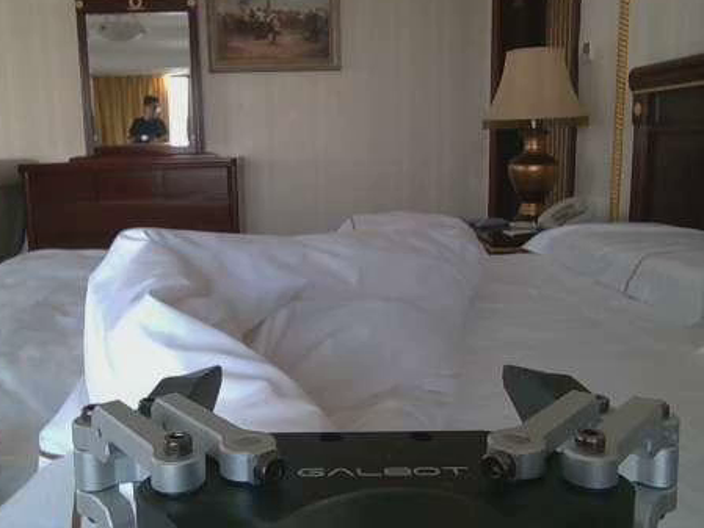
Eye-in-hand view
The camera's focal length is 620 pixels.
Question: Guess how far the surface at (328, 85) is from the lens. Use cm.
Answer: It's 374.8 centimetres away.

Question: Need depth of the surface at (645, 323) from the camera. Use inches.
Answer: 51.8 inches from the camera.

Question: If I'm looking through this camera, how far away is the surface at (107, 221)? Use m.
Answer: Roughly 3.297 metres.

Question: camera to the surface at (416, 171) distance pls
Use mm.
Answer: The depth is 3902 millimetres.

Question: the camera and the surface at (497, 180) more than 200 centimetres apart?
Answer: yes

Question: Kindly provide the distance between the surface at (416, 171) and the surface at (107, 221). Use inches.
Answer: approx 73.6 inches

